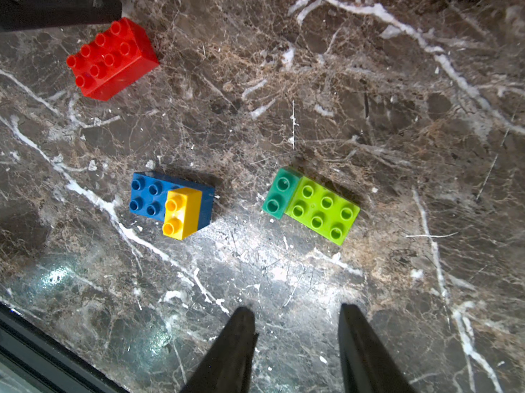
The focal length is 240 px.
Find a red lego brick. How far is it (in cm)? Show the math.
Pixel: (112, 59)
Edge pixels: (76, 84), (147, 36)
Size in pixels = sqrt((147 - 76)^2 + (84 - 36)^2) = 86 px
Physical size ≈ 6.7 cm
Depth = focal length * physical size / size in pixels = 240 * 6.7 / 86 = 18.7 cm
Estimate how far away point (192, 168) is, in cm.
20.8
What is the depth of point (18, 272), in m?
0.259
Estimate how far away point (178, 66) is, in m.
0.201
